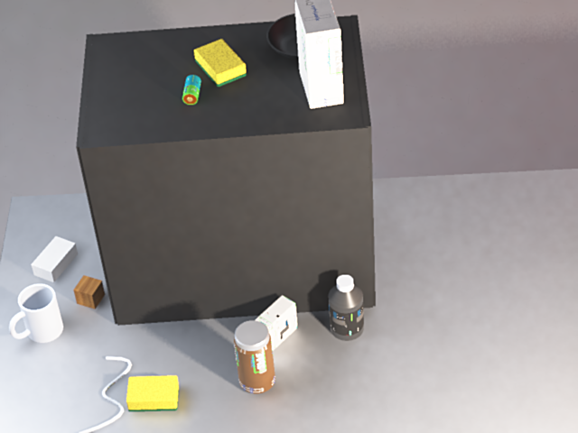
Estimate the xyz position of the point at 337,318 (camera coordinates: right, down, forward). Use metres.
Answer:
(0.089, 0.189, 2.684)

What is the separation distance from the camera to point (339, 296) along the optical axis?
265.6 centimetres

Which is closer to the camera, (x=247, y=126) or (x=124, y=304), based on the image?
(x=247, y=126)

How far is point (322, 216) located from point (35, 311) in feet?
1.868

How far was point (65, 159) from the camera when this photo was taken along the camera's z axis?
4.019m

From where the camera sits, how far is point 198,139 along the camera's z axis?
2.454 metres

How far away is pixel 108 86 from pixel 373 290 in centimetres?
63.0

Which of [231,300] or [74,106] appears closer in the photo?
[231,300]

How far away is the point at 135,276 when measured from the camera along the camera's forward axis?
8.811 ft

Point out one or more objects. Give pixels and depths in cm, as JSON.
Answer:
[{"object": "sponge", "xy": [153, 393], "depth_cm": 261.8}, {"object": "mug", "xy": [38, 314], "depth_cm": 270.4}]

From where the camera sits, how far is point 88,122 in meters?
2.502

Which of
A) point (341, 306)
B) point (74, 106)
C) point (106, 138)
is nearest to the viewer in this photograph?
point (106, 138)

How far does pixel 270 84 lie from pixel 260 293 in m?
0.422

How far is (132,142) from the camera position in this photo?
8.069ft

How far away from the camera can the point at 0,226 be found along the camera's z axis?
384.6 cm

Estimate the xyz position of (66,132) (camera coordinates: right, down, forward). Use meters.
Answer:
(-0.628, -0.238, 4.099)

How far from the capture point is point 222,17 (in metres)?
4.432

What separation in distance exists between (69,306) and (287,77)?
2.147ft
